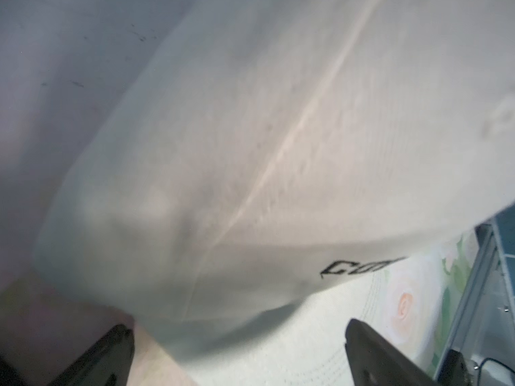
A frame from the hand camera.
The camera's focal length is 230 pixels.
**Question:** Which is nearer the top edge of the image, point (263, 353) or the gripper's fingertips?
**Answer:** the gripper's fingertips

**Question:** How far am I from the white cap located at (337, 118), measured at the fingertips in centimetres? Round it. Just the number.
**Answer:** 8

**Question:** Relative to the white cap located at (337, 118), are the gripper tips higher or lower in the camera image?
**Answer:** lower

